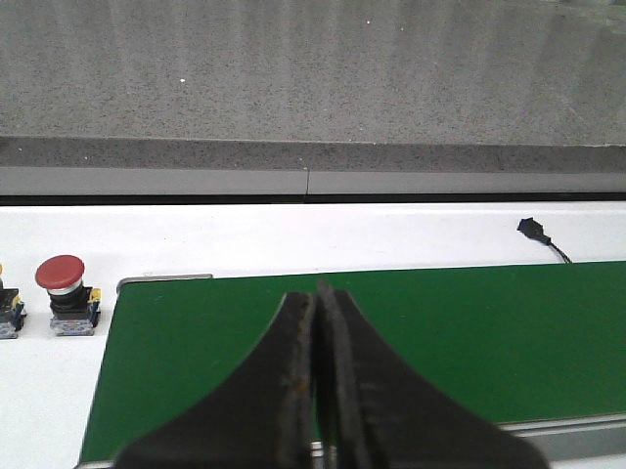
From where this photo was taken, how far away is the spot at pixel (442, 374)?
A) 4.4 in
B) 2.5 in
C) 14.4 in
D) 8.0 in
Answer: C
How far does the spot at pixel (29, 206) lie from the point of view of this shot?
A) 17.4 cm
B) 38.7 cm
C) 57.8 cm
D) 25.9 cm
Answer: C
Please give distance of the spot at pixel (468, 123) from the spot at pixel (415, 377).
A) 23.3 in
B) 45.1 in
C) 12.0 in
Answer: A
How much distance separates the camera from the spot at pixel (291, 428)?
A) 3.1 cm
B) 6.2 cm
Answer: B
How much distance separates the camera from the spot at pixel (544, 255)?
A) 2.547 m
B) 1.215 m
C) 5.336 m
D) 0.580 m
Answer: D
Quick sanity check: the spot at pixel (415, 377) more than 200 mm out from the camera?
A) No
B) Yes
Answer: A
